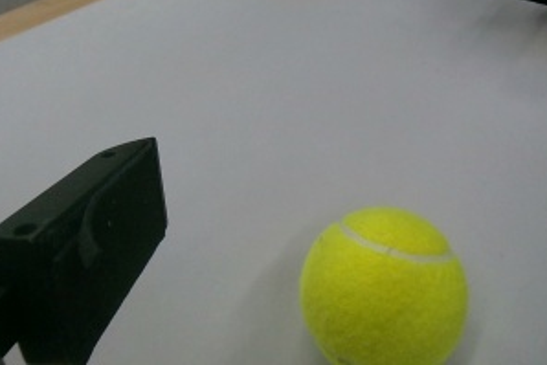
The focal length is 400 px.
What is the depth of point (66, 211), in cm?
6.1
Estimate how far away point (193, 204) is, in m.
0.238
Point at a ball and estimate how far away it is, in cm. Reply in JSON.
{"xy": [384, 285], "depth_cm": 13.8}
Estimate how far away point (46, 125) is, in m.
0.287
